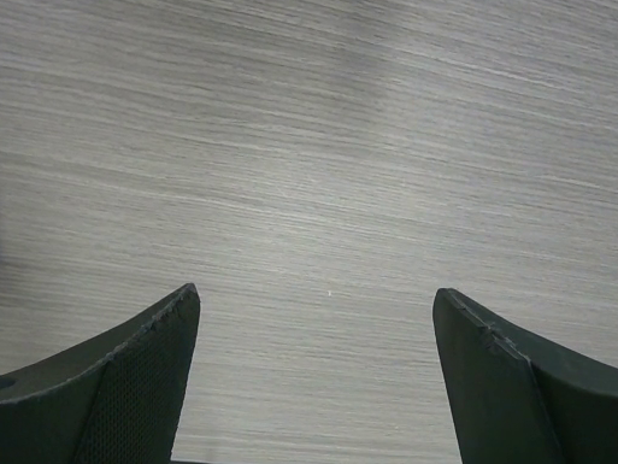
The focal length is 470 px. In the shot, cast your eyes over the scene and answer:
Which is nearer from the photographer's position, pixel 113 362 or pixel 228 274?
pixel 113 362

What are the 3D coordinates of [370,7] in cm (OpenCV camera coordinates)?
(3.1, -11.4, 23.9)

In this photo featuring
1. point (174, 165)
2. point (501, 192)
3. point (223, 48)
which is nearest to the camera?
point (223, 48)

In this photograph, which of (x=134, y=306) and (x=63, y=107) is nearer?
(x=63, y=107)

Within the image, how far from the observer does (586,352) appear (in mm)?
353

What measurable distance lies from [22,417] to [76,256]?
249 mm

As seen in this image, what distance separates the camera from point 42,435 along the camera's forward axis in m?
0.066

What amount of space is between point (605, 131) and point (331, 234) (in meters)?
0.176

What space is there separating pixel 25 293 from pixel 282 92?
20.1cm

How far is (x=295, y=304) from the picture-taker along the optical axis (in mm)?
315

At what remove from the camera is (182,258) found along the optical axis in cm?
29.4

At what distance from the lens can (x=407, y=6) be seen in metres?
0.239

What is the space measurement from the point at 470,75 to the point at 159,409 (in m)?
0.229

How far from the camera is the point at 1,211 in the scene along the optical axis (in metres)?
0.274

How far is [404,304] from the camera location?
1.053ft

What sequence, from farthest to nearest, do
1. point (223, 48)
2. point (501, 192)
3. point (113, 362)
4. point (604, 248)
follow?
point (604, 248), point (501, 192), point (223, 48), point (113, 362)

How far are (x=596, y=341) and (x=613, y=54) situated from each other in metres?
0.212

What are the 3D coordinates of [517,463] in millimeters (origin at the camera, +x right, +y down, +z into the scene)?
(39, 43, 85)

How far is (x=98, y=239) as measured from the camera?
285 mm

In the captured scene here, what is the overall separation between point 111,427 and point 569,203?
0.296 metres

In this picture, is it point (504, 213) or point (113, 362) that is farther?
point (504, 213)

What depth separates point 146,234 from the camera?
0.937ft

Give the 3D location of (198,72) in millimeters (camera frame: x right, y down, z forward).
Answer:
(-57, -82, 248)
